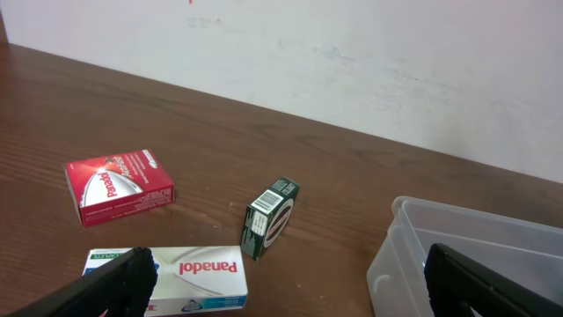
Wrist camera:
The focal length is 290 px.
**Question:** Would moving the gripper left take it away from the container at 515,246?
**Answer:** yep

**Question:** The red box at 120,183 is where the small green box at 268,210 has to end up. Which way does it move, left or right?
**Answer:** left

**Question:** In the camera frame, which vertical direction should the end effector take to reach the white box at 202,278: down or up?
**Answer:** down

